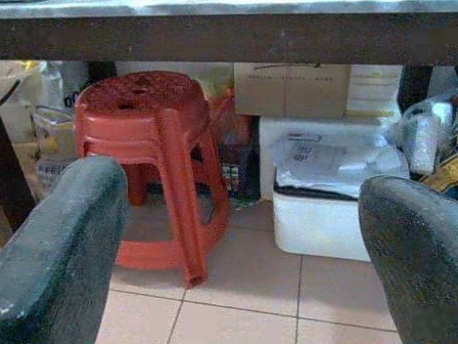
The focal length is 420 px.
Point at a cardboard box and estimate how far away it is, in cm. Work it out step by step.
Position in the image: (269, 89)
Endpoints: (235, 89), (346, 92)
Apparent span = sqrt((346 - 235)^2 + (92 - 89)^2) = 111 px
Physical span: about 29.6 cm
Distance from the camera = focal length * physical span / apparent span = 420 * 29.6 / 111 = 112.0 cm
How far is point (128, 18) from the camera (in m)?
0.634
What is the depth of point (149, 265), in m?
0.990
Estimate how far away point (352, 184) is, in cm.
94.2
